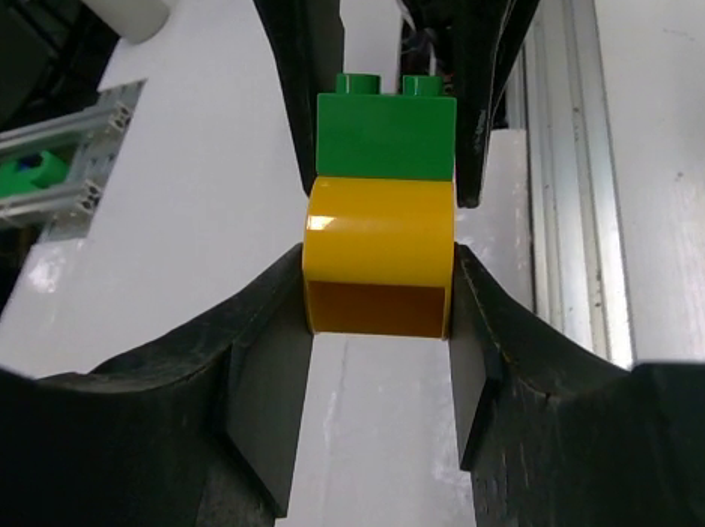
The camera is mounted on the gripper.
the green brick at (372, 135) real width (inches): 0.7
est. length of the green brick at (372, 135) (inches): 1.2
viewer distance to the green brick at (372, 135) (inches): 5.3
